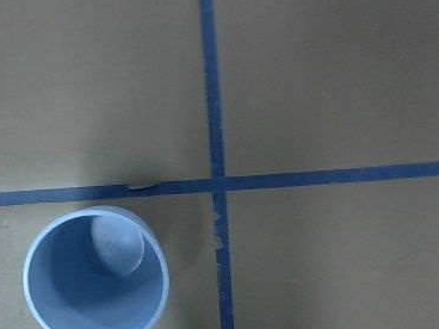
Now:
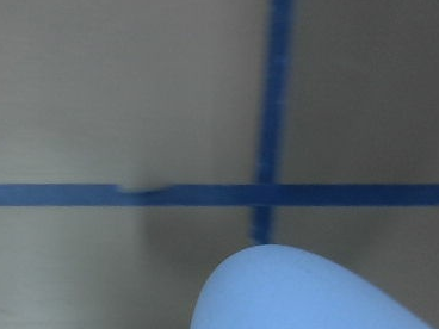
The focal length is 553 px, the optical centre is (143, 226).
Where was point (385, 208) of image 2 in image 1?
[294, 187]
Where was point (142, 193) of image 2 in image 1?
[144, 188]
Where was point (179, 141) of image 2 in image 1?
[163, 155]
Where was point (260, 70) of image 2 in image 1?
[209, 110]
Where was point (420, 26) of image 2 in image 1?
[301, 77]
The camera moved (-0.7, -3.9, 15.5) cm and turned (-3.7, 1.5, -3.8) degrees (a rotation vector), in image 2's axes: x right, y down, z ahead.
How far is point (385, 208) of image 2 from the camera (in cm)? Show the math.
In image 1: (294, 187)
Lens distortion: small
Corrected for the turn = (294, 187) rotated by (3.7, -1.5, 3.8) degrees = (283, 161)
Shift in x = 283 - 385 = -102 px
Pixels from centre = 283 - 143 = 140 px
Depth = (focal length · move right - pixels from centre · move ahead) / shift = (553 · (-0.7) - 140 · 15.5) / (-102) = (-387.1 - 2170) / (-102) = -2557.1 / (-102) = 25.1 cm
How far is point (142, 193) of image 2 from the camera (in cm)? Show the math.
In image 1: (144, 188)
Lens distortion: small
Corrected for the turn = (144, 188) rotated by (3.7, -1.5, 3.8) degrees = (133, 152)
Shift in y = 152 - 193 = -41 px
Pixels from centre = 152 - 226 = -74 px
Depth = (focal length · move down - pixels from centre · move ahead) / shift = (553 · (-3.9) - (-74) · 15.5) / (-41) = (-2156.7 - (-1147)) / (-41) = -1009.7 / (-41) = 24.6 cm
